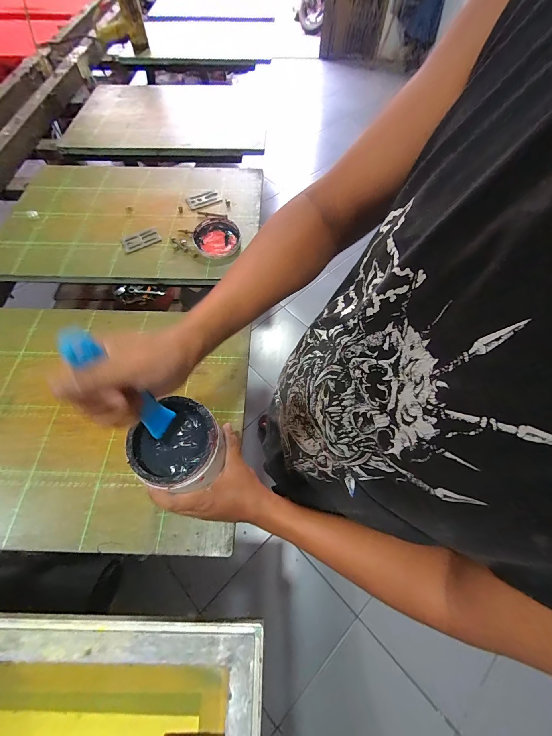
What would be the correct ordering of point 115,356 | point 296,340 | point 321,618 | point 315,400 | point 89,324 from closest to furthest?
point 115,356, point 315,400, point 89,324, point 321,618, point 296,340

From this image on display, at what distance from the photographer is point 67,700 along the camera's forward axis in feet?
1.078

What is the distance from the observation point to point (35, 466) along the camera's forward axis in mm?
448

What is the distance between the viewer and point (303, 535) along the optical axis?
0.363 metres

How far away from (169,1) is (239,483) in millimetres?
2559

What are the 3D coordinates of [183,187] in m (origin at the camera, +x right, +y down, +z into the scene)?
(-0.232, -0.454, 0.760)

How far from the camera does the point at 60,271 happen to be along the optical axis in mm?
638

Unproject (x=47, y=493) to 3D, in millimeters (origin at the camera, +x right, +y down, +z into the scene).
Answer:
(-328, 180, 435)

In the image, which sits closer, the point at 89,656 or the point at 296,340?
the point at 89,656

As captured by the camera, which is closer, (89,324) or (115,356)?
(115,356)

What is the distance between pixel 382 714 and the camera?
104.0cm

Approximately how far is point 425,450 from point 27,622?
47.0 centimetres

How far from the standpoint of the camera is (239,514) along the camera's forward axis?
1.242 ft

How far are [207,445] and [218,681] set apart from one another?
272mm

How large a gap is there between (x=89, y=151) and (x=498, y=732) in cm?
215.1

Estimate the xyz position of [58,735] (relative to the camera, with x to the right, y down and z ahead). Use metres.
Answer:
(-0.227, 0.385, 0.317)

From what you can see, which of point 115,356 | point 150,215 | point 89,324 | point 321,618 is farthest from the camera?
point 321,618

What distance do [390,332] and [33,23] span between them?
7.351 feet

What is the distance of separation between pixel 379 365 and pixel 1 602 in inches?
39.98

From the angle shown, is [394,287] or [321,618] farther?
[321,618]

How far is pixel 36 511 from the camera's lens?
0.422m

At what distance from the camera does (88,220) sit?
2.327 feet

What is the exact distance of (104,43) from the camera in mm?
1142
